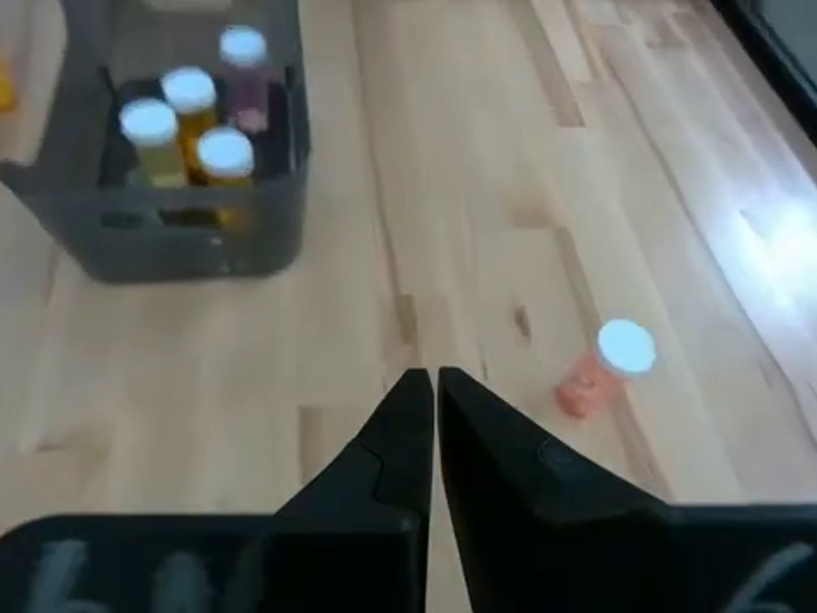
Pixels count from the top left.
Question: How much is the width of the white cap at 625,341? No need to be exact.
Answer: 1 inch

